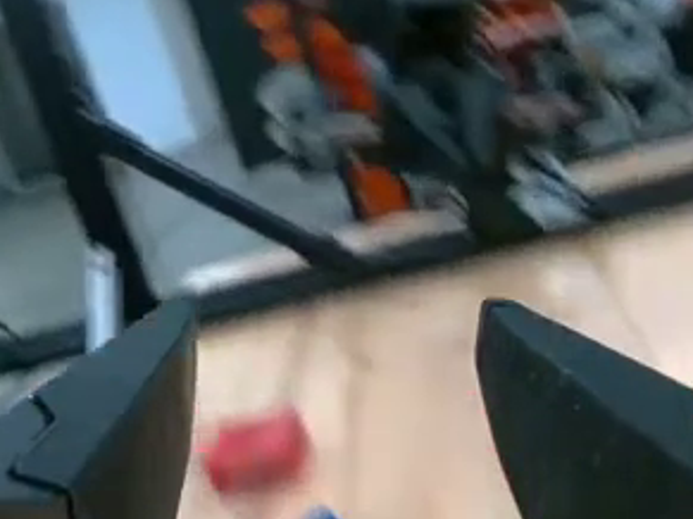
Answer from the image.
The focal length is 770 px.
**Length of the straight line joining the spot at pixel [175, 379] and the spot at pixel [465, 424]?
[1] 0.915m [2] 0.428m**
2

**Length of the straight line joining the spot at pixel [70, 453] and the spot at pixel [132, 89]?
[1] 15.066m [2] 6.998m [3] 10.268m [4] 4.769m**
4

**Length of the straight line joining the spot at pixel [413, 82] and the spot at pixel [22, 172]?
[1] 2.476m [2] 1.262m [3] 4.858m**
3

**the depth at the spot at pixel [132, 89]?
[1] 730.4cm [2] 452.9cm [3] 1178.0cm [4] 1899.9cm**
2

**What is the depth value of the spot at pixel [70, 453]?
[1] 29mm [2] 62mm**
2

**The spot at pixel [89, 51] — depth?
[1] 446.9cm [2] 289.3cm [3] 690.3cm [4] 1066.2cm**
1

